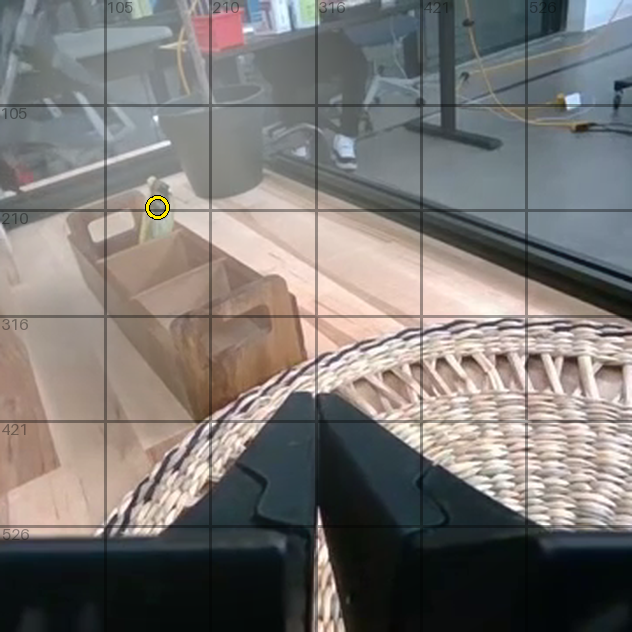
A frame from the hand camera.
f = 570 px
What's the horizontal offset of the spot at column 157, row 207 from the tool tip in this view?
About 105 millimeters to the left, I think.
